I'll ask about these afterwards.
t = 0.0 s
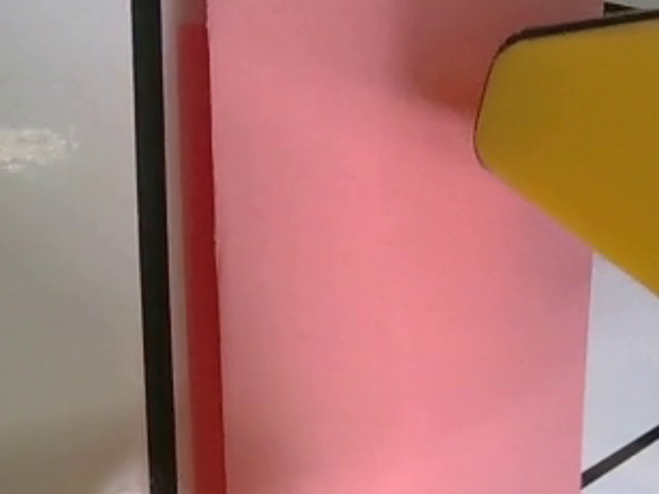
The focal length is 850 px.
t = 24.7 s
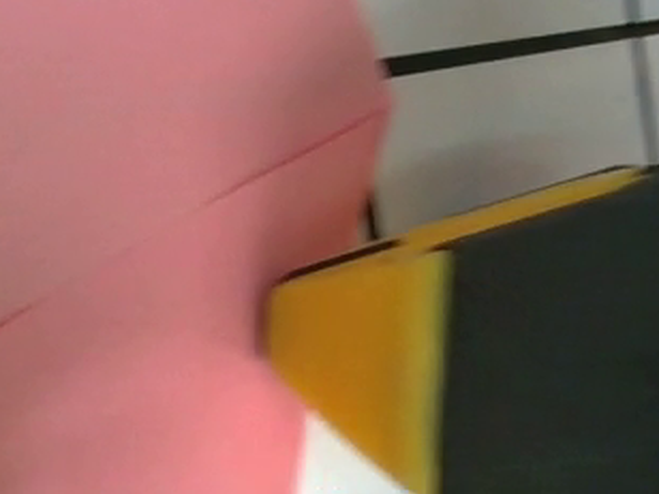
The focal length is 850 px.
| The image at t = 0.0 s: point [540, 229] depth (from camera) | 157 mm |
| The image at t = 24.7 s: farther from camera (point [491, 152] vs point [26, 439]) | point [491, 152] |
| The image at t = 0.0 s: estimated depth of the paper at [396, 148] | 127 mm |
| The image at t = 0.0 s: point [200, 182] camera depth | 104 mm |
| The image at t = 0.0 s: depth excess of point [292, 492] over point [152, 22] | 22 mm |
